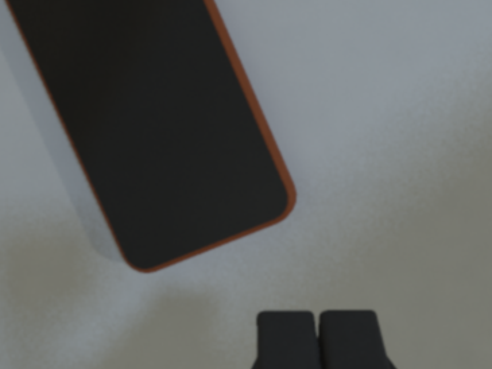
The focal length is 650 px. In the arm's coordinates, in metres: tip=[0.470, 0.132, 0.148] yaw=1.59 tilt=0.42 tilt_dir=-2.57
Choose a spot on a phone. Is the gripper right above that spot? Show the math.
Phone: pixel (135, 59)
Spot straight below the gripper: (360, 205)
Offset right in the picture ≈ -0.078 m
Offset up in the picture ≈ 0.050 m
Picture right, in the arm's axes = (cos(yaw), sin(yaw)) = (cos(1.59), sin(1.59)) = (-0.019, 1.000)
Picture up, in the arm's axes = (-sin(yaw), cos(yaw)) = (-1.000, -0.019)
Move = offset right × picture right + offset up × picture up = -0.078 × (-0.019, 1.000) + 0.050 × (-1.000, -0.019) = (-0.049, -0.079) m
Target = tip + move = (0.470, 0.132) + (-0.049, -0.079) = (0.421, 0.053) m
Distance to move = √((-0.049)² + (-0.079)²) = 0.093 m
Lined up (within 0.02 m)? 0.093 ≥ 0.02, so no
